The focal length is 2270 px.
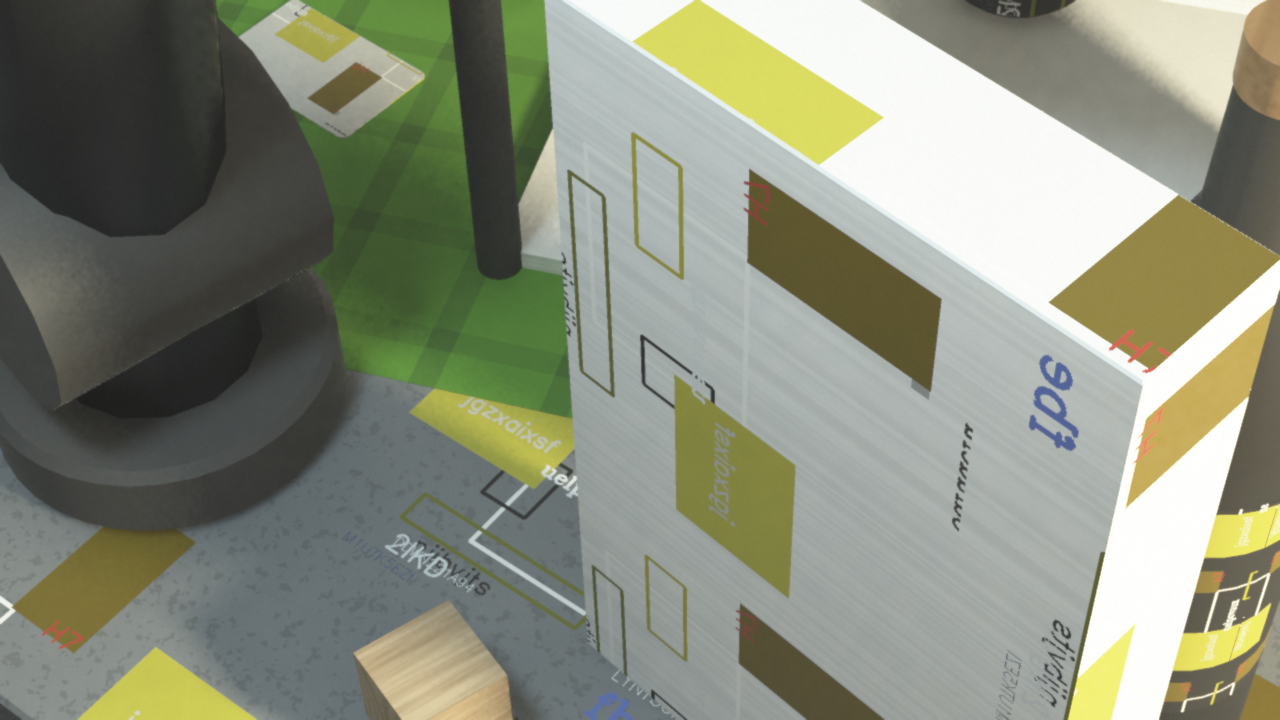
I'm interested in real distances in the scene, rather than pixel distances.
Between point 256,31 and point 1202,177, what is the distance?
43.0 centimetres

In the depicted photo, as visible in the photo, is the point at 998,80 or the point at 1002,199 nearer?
the point at 1002,199

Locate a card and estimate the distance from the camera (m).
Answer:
(328, 68), 1.031 m

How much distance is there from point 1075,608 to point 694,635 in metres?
0.204

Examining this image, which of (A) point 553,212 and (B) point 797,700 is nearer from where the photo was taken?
(B) point 797,700

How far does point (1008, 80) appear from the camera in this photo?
39.54 inches

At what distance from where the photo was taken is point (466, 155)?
0.897 m

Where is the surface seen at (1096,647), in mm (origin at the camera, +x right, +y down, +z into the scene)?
(118, 74, 586)

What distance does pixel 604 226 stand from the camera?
0.642m

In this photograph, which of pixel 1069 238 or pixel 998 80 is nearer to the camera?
pixel 1069 238

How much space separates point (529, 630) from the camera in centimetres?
82.8

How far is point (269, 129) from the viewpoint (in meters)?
0.796

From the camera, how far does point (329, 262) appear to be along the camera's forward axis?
3.123 feet

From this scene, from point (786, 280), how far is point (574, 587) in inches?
11.10

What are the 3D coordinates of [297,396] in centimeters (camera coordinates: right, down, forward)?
(-12.9, 1.4, 85.8)

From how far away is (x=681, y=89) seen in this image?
1.879 ft

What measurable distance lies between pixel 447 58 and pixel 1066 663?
0.534 metres

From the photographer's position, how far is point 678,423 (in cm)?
67.5
